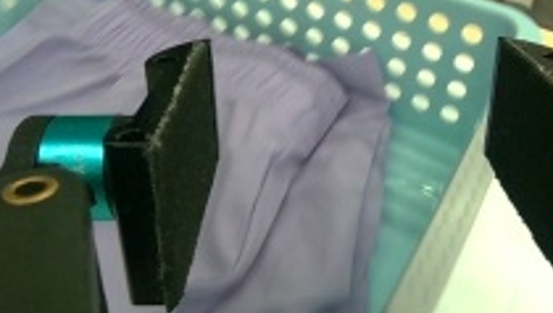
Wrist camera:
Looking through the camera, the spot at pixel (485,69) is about 24 cm away.
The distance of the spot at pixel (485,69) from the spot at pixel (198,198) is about 18 cm.
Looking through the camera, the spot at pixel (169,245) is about 9 cm away.
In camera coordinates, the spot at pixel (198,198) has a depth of 10 cm.
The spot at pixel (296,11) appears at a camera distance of 28 cm.
